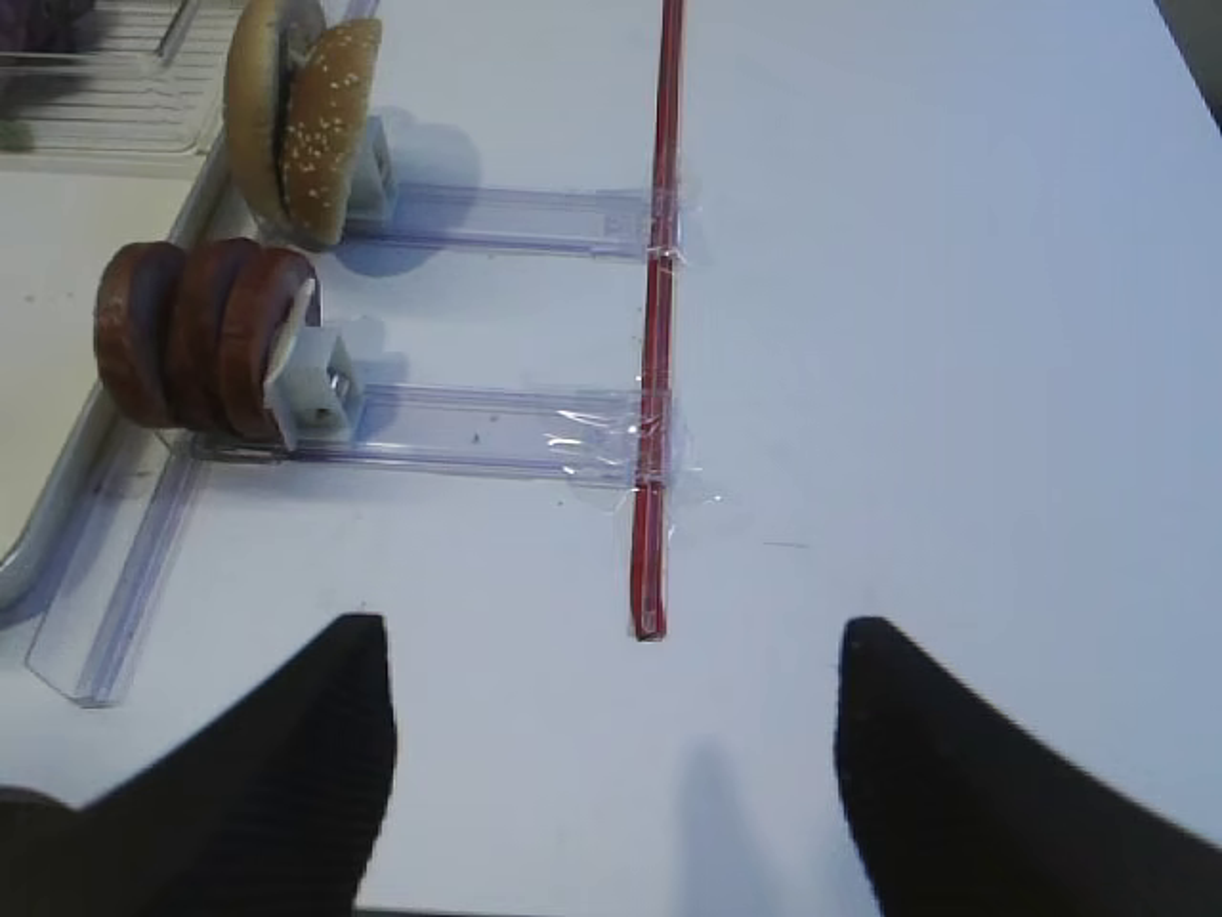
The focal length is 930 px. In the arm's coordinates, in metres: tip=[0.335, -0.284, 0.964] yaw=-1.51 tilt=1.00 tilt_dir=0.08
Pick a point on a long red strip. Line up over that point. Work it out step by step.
Long red strip: pixel (646, 581)
Where the gripper would land: (623, 906)
Gap right in the image: about 0.009 m
Gap up in the image: about 0.097 m
Image right, in the arm's axes = (cos(yaw), sin(yaw)) = (cos(-1.51), sin(-1.51)) = (0.061, -0.998)
Image up, in the arm's axes = (-sin(yaw), cos(yaw)) = (0.998, 0.061)
Move = gap right * image right + gap up * image up = 0.009 * (0.061, -0.998) + 0.097 * (0.998, 0.061) = (0.097, -0.003) m
Goal = tip + move = (0.335, -0.284) + (0.097, -0.003) = (0.432, -0.287) m
Distance to move = sqrt(0.097^2 + (-0.003)^2) = 0.097 m
Lined up before moving (within 0.02 m)? 0.097 >= 0.02, so no
